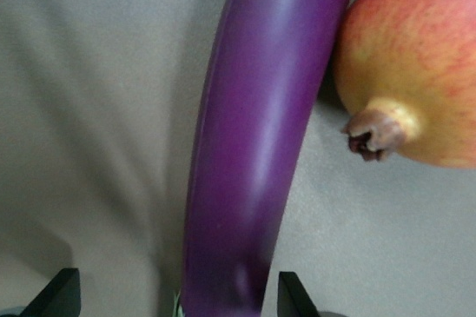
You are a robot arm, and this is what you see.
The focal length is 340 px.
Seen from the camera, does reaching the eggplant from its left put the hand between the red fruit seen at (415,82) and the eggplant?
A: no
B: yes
A

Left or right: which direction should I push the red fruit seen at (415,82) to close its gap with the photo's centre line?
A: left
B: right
A

